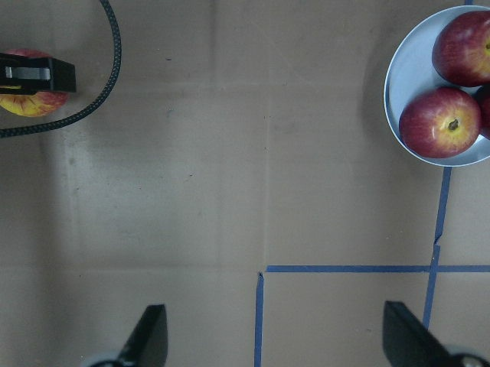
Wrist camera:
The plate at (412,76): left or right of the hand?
Right.

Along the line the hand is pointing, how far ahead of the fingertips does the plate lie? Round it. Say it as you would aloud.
Twenty-eight centimetres.

